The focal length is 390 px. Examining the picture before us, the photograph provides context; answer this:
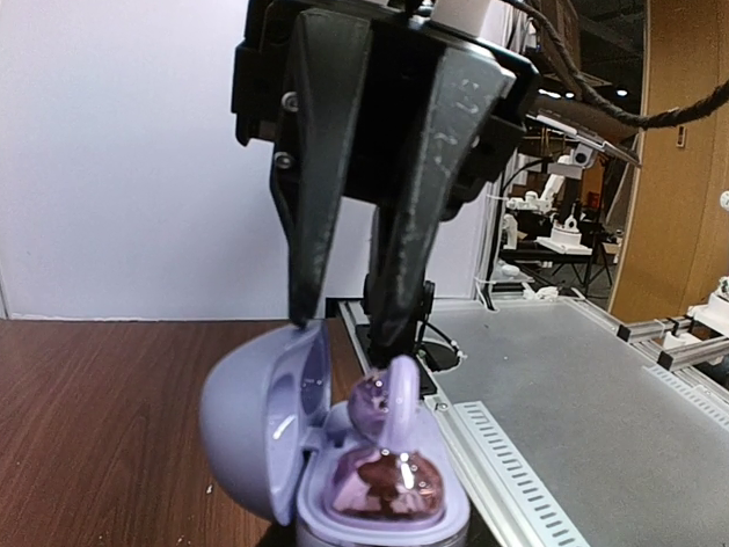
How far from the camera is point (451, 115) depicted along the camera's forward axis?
0.282 feet

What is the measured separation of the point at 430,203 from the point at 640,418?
51.8 centimetres

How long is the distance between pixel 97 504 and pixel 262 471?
13.37 inches

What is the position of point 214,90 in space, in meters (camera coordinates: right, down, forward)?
(-0.246, -0.300, 0.563)

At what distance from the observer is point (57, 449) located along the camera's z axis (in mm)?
297

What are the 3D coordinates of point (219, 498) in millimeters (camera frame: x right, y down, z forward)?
(-130, 198, 290)

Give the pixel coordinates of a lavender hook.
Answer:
[403,394]

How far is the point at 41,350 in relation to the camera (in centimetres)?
46.4

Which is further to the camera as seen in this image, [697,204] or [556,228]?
[697,204]

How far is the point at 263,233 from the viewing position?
25.65 inches

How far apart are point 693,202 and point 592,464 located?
258.3 centimetres

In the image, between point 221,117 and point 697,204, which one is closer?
point 221,117

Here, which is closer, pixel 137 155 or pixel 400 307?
pixel 400 307

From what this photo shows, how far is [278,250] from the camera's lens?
66.5 cm

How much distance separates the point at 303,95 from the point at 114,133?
65.7cm

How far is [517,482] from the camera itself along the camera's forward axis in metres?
0.32

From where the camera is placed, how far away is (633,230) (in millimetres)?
2467

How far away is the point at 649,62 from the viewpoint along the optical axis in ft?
6.82
